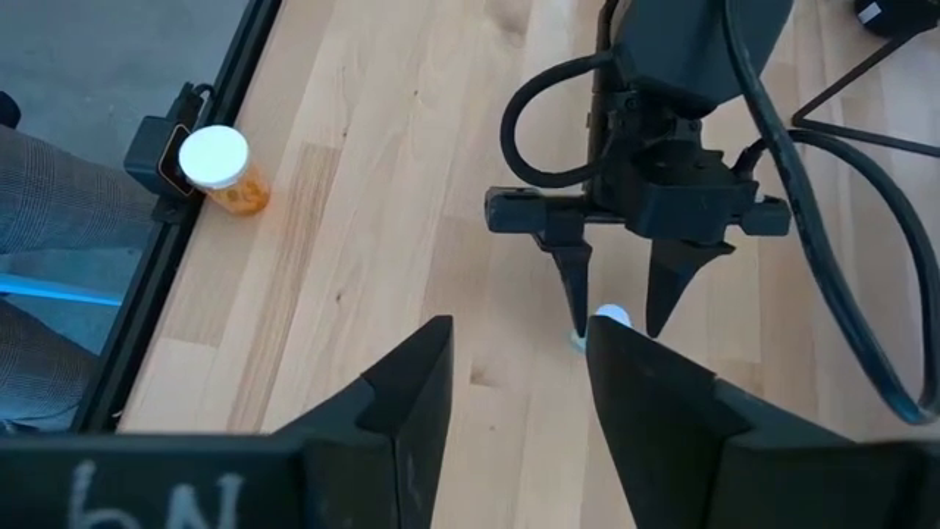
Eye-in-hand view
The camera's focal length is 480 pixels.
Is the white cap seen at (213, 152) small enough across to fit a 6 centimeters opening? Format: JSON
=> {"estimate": true}
